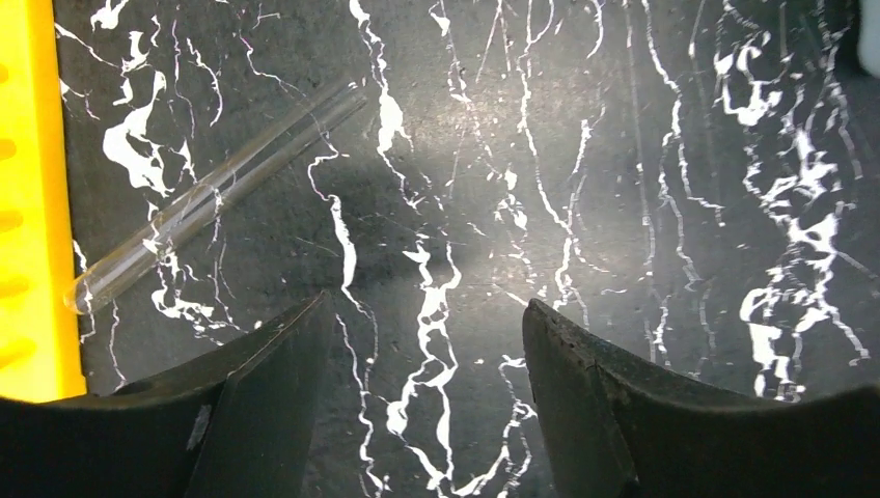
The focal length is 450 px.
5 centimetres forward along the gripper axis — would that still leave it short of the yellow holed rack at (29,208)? Yes
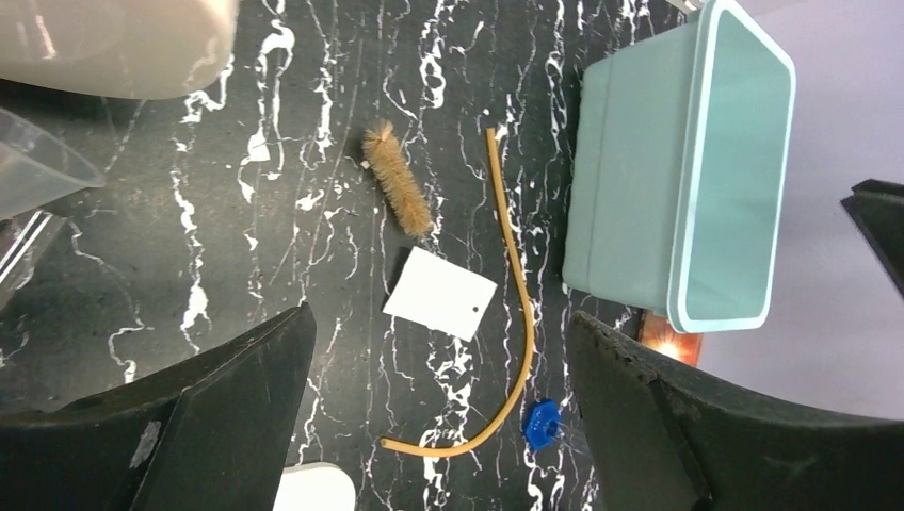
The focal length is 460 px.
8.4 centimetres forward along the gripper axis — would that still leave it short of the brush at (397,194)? Yes
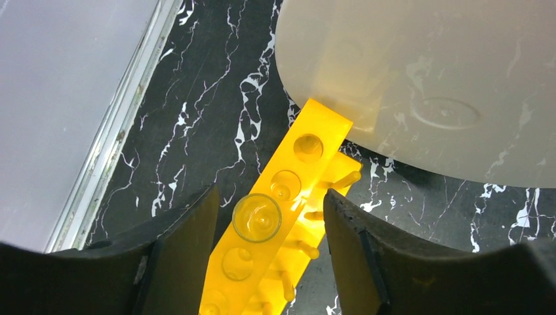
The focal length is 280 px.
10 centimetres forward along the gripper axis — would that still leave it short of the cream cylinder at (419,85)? No
